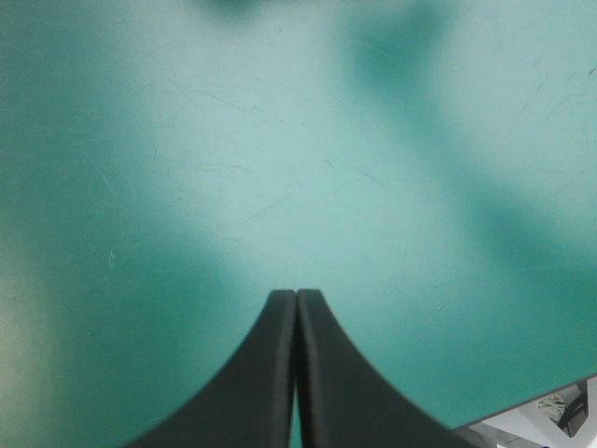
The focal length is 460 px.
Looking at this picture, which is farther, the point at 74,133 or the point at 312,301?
the point at 74,133

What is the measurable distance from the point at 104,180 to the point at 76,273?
0.058 meters

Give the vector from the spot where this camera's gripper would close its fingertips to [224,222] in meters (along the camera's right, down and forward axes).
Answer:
(-0.047, -0.018, 0.177)

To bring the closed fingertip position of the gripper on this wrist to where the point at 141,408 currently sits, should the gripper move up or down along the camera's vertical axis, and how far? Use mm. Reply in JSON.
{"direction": "down", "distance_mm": 92}

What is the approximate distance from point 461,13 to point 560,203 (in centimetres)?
16.2

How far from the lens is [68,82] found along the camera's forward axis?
0.930 ft

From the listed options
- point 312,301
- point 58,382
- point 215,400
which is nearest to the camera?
point 215,400

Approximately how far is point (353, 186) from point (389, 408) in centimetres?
25.5

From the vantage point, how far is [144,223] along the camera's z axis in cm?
28.6

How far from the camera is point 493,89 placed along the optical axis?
13.79 inches

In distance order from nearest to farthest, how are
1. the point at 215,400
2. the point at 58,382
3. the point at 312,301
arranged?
the point at 215,400 → the point at 312,301 → the point at 58,382

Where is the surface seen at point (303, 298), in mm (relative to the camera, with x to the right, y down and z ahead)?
(2, 23, 109)

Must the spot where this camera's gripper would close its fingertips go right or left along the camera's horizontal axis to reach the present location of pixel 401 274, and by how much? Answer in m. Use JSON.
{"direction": "right", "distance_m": 0.073}

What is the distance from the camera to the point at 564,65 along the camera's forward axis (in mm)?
366

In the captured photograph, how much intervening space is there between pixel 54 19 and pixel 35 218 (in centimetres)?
12.2

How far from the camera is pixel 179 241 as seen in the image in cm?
29.0

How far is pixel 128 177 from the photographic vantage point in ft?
0.939

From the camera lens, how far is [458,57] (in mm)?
346

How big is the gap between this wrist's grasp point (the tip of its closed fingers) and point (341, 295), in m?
0.195

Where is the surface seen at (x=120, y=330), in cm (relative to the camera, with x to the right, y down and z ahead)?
(-10.4, 7.8, 27.8)

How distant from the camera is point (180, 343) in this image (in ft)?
0.934

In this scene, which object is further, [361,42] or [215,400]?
[361,42]

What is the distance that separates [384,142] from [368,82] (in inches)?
1.73

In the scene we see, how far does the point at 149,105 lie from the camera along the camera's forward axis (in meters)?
0.293

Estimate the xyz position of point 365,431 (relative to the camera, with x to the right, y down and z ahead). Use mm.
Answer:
(9, 30, 61)

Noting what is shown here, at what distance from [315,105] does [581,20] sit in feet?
0.777
